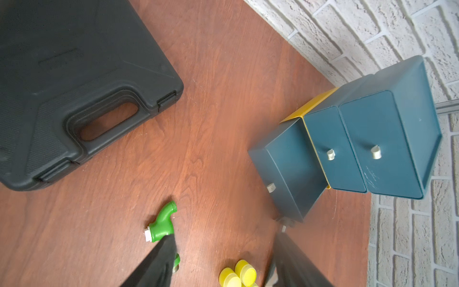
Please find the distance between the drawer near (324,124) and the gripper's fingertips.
32.0 cm

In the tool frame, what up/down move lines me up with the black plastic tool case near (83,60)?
up: 8.9 cm

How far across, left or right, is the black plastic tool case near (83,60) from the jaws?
left: 17.8 cm

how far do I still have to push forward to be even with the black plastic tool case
16.3 cm

